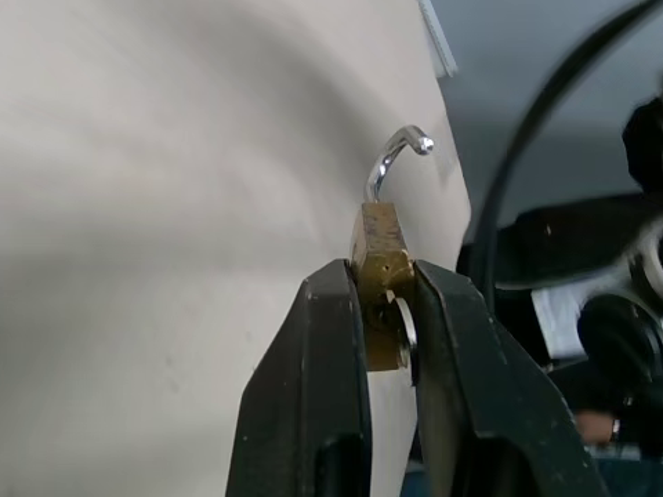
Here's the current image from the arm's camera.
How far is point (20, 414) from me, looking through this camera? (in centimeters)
roughly 10.5 centimeters
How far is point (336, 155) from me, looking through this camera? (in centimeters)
roughly 28.2 centimeters
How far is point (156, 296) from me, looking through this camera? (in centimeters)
roughly 14.6 centimeters
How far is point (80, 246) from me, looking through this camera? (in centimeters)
roughly 12.6 centimeters
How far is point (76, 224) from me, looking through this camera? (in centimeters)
roughly 12.6 centimeters
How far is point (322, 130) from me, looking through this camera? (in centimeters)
roughly 27.3 centimeters
